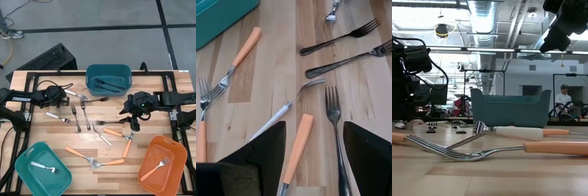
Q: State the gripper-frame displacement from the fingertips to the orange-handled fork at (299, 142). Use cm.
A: 1.1 centimetres to the left, 10.7 centimetres down and 14.2 centimetres forward
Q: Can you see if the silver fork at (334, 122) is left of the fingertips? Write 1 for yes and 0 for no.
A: 0
